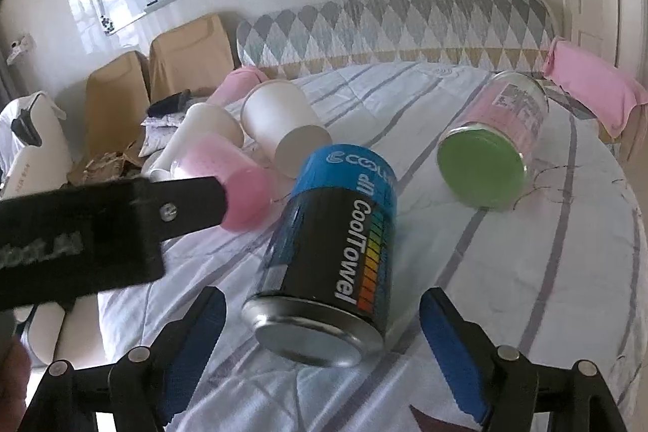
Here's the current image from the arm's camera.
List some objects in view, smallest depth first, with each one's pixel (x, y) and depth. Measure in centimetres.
1. black and blue can: [320, 296]; 11.2 cm
2. pink can with green lid: [484, 155]; 17.1 cm
3. white paper cup: [276, 114]; 24.9 cm
4. white paper cup: [202, 119]; 26.8 cm
5. pink cloth: [236, 85]; 107.5 cm
6. brown chair: [196, 56]; 130.9 cm
7. brown chair: [117, 103]; 144.7 cm

